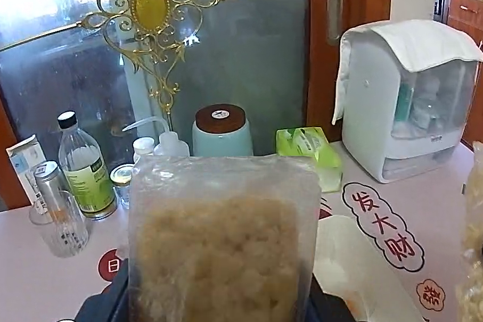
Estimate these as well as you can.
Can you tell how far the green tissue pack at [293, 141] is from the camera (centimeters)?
Approximately 59.0 centimeters

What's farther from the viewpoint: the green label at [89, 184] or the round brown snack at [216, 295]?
The green label

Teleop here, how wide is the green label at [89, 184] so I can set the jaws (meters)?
Approximately 0.069 meters

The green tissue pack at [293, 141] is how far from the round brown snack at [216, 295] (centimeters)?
Approximately 53.2 centimeters

